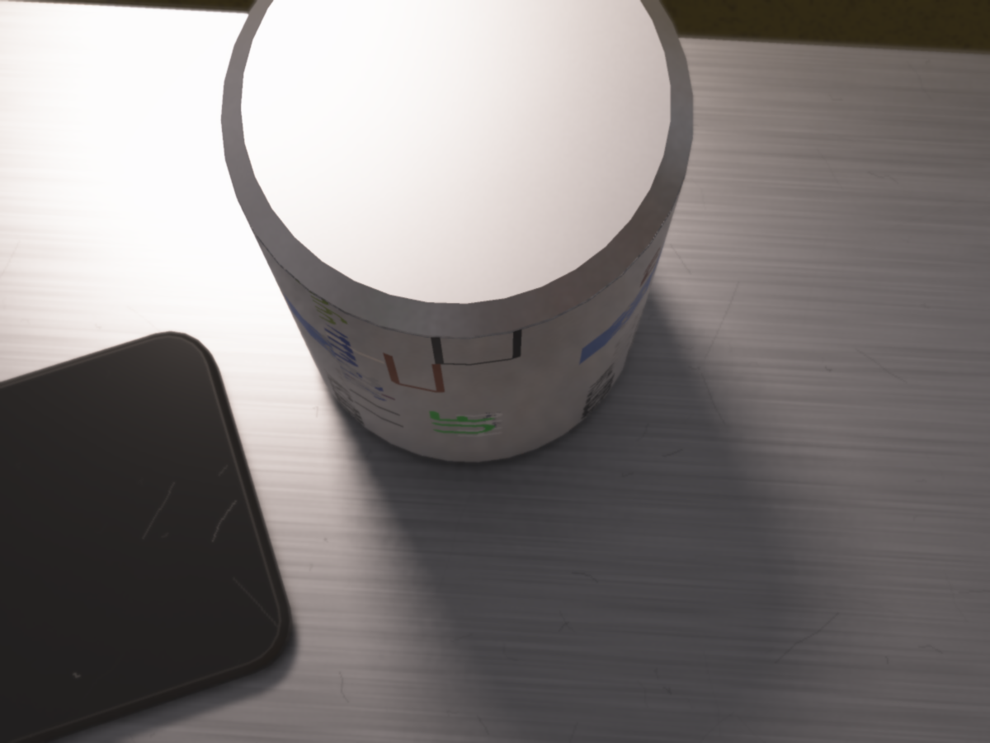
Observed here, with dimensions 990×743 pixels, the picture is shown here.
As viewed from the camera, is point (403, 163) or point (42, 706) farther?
point (42, 706)

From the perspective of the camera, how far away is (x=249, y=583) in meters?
0.32

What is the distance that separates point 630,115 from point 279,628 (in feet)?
0.46

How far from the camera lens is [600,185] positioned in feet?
0.77

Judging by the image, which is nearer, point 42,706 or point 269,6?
point 269,6

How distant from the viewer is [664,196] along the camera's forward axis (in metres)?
0.24

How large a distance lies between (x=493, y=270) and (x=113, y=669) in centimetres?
13.9

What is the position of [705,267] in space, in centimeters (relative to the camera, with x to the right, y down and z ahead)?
(4.7, -2.3, 34.7)

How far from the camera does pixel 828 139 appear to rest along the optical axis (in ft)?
1.16

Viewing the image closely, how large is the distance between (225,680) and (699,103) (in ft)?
0.54

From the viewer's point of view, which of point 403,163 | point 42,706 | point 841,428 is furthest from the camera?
point 841,428

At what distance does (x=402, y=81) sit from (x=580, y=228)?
0.119ft

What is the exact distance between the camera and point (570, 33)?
0.24 m

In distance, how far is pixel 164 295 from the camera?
346 millimetres

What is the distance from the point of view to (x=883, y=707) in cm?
32.4

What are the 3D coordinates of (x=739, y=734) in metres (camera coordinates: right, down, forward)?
(0.051, 0.075, 0.323)

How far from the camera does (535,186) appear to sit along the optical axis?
235 millimetres

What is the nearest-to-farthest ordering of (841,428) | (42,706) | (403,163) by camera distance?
1. (403,163)
2. (42,706)
3. (841,428)

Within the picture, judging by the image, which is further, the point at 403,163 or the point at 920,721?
the point at 920,721

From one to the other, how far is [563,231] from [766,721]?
138mm

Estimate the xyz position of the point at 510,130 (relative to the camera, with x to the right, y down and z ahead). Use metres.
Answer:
(0.002, -0.037, 0.237)

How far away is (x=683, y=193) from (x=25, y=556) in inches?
6.43

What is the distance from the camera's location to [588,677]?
1.068 feet
